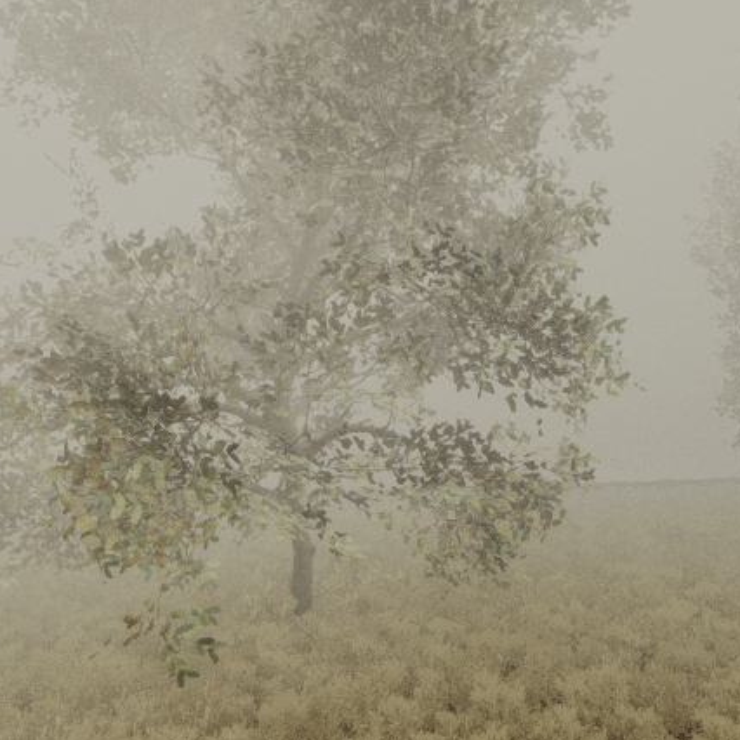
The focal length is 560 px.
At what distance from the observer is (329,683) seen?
7682 mm

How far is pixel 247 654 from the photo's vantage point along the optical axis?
9396 millimetres

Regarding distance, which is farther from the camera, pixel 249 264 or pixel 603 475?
pixel 603 475

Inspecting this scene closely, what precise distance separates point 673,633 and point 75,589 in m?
13.0

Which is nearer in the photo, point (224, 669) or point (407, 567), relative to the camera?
point (224, 669)

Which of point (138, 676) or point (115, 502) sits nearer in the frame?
point (115, 502)

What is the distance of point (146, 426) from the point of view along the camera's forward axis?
18.4 feet

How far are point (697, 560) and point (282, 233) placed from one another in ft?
42.4

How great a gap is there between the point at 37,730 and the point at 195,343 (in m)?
5.29

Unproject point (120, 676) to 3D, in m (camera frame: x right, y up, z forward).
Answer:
(-3.45, -4.29, 8.19)

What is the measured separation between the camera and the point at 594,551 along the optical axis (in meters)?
15.2

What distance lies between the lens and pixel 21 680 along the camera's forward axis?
9076 mm

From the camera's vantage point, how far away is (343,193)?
8849 millimetres

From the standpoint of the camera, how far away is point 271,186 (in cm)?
1417

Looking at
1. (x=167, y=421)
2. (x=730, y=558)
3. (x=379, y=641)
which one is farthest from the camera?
(x=730, y=558)

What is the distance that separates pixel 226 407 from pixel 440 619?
5562 mm

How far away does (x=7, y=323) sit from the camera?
1079 cm

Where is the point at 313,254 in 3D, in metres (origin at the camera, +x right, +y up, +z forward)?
(-1.20, 2.57, 12.43)

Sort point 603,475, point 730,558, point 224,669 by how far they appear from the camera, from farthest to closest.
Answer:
point 603,475, point 730,558, point 224,669

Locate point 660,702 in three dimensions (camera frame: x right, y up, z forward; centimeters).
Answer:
(358, -407, 659)
